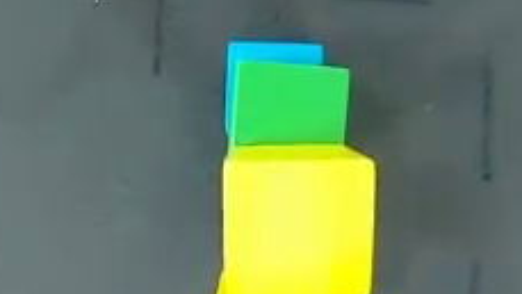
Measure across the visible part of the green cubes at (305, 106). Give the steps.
Actual span ~ 2.8 cm
Edge pixels: (234, 101), (348, 109)
Span in the image = sqrt((348 - 234)**2 + (109 - 101)**2) = 114 px
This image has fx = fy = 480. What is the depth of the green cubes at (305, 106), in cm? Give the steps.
Distance from the camera = focal length * actual span / span in the image = 480 * 2.8 / 114 = 11.8 cm
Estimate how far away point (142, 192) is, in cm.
17.5
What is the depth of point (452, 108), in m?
0.18
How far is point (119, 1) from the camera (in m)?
0.17
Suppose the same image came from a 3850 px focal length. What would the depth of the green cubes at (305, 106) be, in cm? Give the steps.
Distance from the camera = focal length * actual span / span in the image = 3850 * 2.8 / 114 = 94.6 cm
